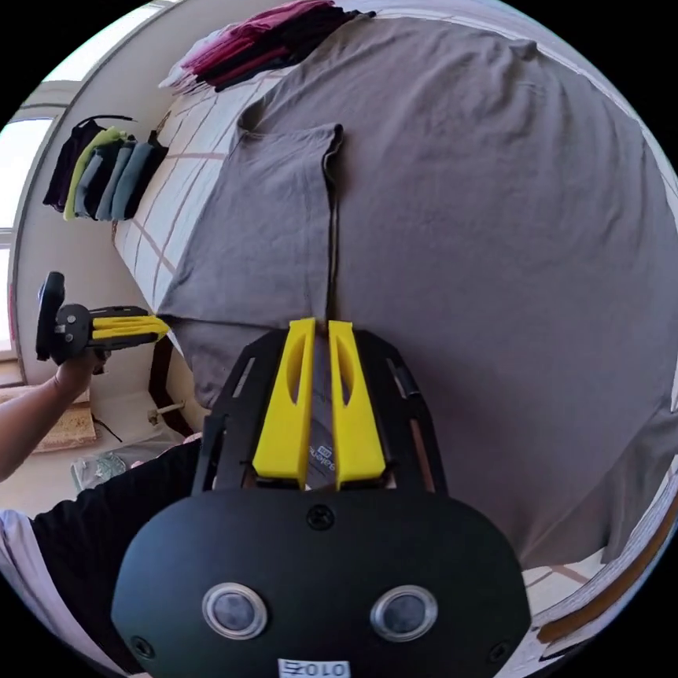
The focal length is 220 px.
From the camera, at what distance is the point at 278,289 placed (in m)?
0.18

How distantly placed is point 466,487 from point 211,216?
37.6cm

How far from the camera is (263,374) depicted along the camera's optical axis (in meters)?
0.09

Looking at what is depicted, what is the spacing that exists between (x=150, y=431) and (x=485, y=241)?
5.785 feet

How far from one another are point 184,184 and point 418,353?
1.559ft

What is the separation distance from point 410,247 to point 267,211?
14.1 centimetres

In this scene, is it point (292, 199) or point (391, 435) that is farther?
point (292, 199)

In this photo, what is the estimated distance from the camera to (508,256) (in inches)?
4.41

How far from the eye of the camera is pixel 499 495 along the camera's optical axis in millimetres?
105

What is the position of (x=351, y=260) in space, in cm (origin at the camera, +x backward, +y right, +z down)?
(-15.3, 0.9, -5.6)

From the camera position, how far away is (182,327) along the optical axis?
24.0cm

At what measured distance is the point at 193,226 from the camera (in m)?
0.25

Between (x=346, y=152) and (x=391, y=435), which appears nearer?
(x=391, y=435)

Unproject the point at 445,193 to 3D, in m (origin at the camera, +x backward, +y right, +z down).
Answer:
(-0.128, 0.076, -0.103)

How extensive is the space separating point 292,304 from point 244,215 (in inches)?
5.03

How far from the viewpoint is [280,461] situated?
2.30 inches

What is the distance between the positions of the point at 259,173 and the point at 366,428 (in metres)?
0.26

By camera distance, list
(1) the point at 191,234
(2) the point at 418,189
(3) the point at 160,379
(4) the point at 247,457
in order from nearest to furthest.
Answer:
(4) the point at 247,457 → (2) the point at 418,189 → (1) the point at 191,234 → (3) the point at 160,379

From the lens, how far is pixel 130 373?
119.3 centimetres

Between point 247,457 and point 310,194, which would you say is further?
point 310,194

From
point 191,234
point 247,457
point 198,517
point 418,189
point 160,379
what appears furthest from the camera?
point 160,379

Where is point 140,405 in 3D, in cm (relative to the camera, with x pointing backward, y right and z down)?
(-119.0, -149.3, 48.2)
